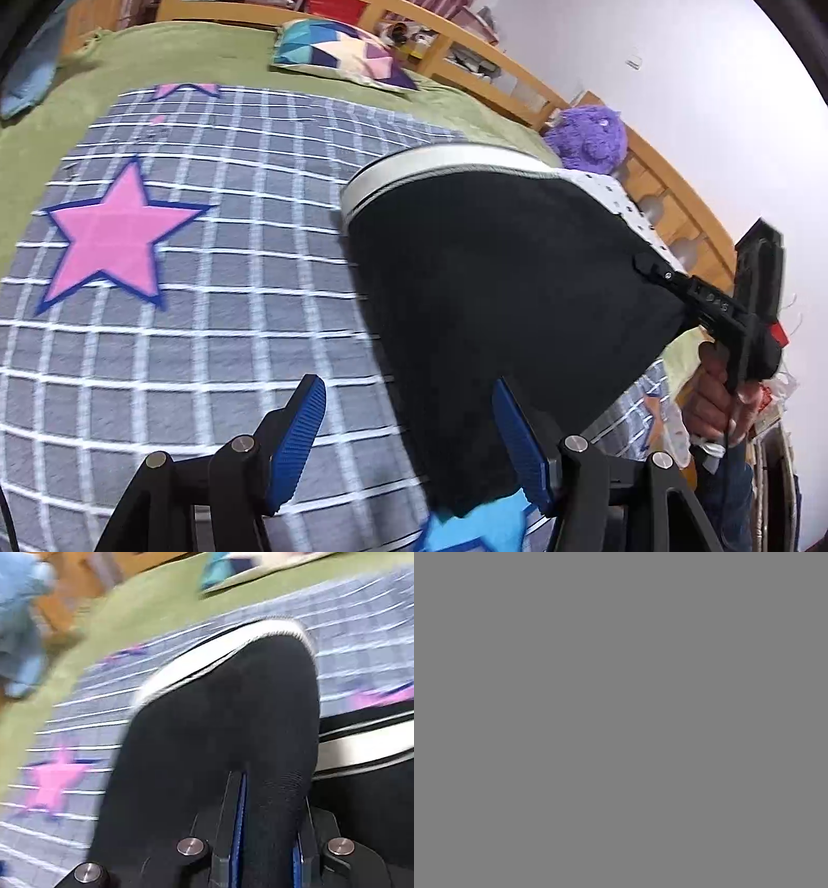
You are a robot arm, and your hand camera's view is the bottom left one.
Next, the distance between the surface at (x=110, y=731) and the surface at (x=398, y=583).
Options: 0.511 m | 1.048 m
0.511 m
What's the distance to the surface at (x=180, y=625) from the camera position?
Options: 0.410 m | 2.027 m | 1.189 m | 0.698 m
0.698 m
How far away does the surface at (x=329, y=838) sit from the point where this was shot?
Options: 0.271 m | 0.043 m | 0.079 m | 0.147 m
0.079 m
From the surface at (x=179, y=606), how far is the surface at (x=329, y=838)?
Options: 1.260 m | 0.780 m
0.780 m
Depth to the surface at (x=179, y=606), please.
Options: 1.661 m | 0.374 m | 0.788 m | 3.501 m
0.788 m
